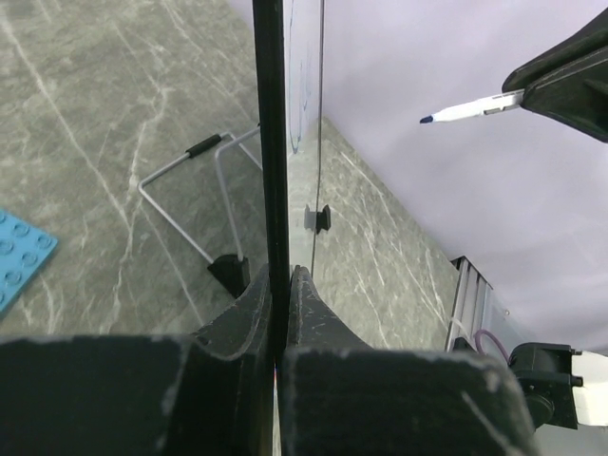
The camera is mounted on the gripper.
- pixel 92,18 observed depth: 41cm
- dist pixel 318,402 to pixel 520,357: 50cm
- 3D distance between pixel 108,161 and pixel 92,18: 19cm
